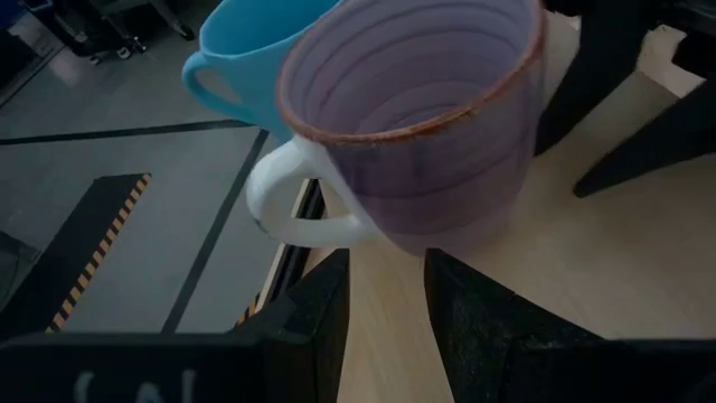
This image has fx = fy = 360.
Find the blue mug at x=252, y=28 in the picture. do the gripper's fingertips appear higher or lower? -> lower
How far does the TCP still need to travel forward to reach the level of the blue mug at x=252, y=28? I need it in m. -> about 0.141 m
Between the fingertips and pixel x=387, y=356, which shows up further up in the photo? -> the fingertips
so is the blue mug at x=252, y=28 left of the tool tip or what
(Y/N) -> Y
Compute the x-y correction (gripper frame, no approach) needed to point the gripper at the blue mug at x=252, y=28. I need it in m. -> left: 0.075 m / up: 0.081 m
